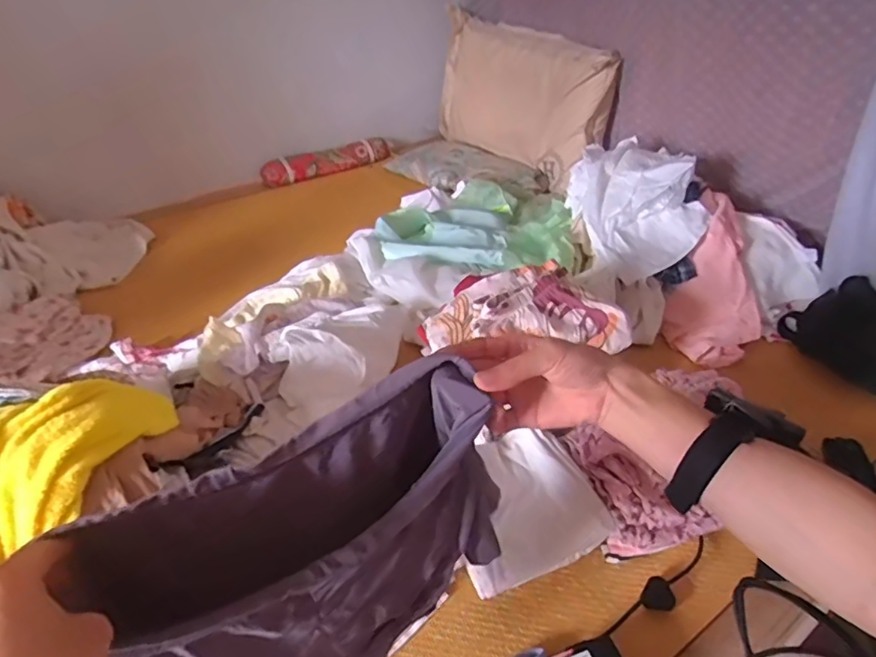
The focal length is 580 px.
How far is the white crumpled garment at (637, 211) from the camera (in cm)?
121.5
